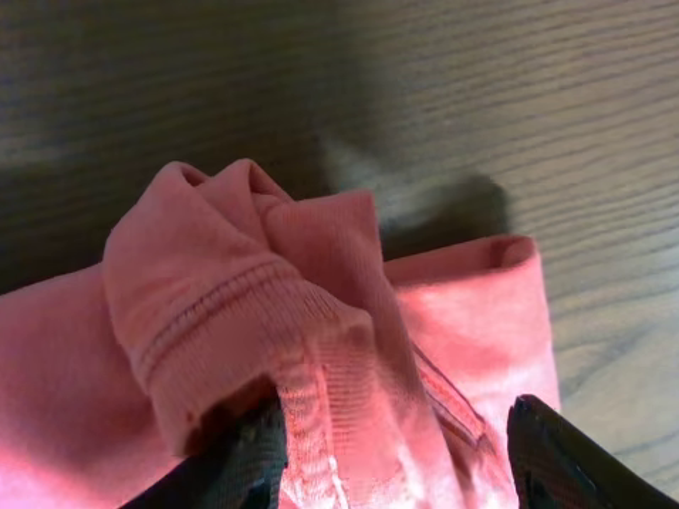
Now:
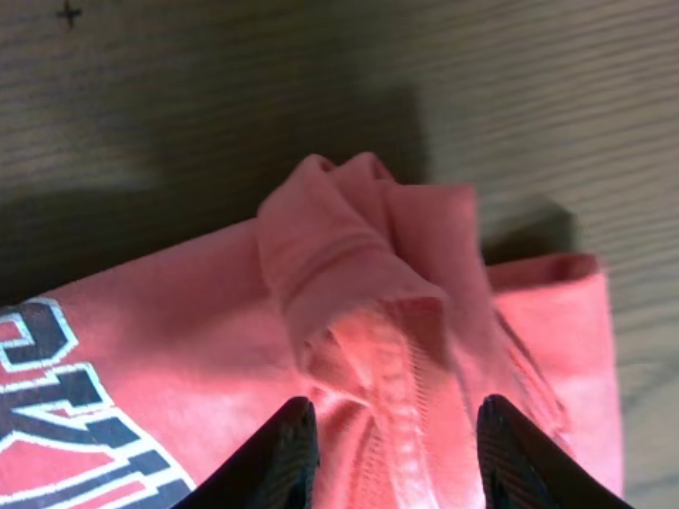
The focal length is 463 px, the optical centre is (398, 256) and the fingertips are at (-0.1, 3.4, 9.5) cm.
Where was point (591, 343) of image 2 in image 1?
[529, 330]
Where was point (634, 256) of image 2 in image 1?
[577, 239]
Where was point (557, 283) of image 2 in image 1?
[493, 271]
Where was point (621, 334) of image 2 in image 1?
[561, 319]
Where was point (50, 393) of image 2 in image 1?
out of view
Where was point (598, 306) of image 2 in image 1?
[536, 292]
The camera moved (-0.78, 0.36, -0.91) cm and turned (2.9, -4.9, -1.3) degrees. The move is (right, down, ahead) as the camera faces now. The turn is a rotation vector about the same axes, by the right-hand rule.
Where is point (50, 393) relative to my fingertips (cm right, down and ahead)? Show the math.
Same point in image 1: out of view, so can't triangulate
Depth ≈ 12.6 cm
Right of the camera = (x - centre x) × depth / focal length = (50 - 398) × 12.6 / 463 = -9.5 cm
Down from the camera = (y - centre y) × depth / focal length = (393 - 256) × 12.6 / 463 = 3.7 cm
Offset = (right, down, depth) - fingertips = (-9.5, 3.7, 12.6) - (-0.1, 3.4, 9.5) = (-9.4, 0.3, 3.1) cm
Is that point where the fingertips would close? no
